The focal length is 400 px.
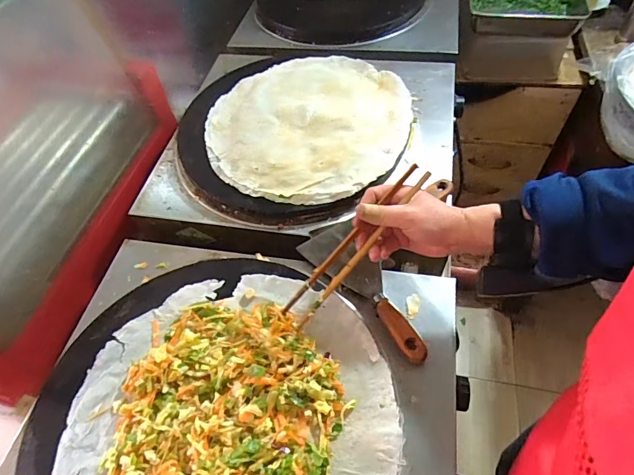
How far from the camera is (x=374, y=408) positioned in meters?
0.42

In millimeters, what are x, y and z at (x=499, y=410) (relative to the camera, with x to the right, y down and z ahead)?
(533, 506, 1179)

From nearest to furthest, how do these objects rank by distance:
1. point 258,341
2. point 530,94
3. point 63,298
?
point 258,341, point 63,298, point 530,94

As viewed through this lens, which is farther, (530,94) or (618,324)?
(530,94)

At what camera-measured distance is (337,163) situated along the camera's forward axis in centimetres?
60.3

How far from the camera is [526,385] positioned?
119.3cm

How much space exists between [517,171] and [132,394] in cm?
107.6

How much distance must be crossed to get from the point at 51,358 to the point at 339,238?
0.49 metres

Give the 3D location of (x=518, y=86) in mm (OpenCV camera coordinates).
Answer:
(463, -348, 930)

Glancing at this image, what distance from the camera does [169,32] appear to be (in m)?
0.84

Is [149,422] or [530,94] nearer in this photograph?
[149,422]

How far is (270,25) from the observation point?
2.883 ft

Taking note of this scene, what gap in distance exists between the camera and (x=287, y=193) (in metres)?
0.58

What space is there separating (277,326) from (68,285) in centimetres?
42.3

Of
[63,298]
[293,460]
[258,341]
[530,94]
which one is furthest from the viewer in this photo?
[530,94]

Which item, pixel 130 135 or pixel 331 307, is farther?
pixel 130 135

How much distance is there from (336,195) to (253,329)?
0.23 meters

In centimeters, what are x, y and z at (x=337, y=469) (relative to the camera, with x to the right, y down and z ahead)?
(2.1, 22.8, 39.8)

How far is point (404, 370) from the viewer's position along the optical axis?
477 millimetres

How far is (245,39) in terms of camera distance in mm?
906

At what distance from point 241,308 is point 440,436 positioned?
272mm

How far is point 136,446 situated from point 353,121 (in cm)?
51.4

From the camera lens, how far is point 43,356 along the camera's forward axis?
626mm
